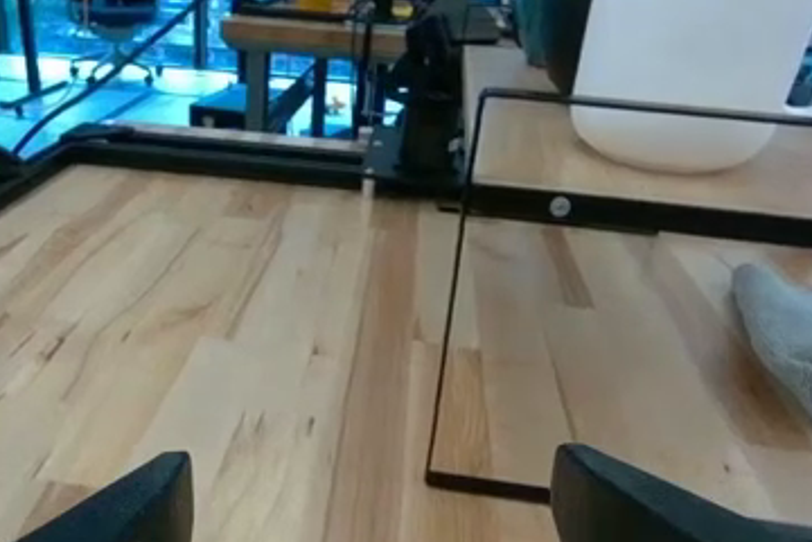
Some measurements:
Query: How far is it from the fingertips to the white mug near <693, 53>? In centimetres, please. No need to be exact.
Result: The gap is 27 cm.
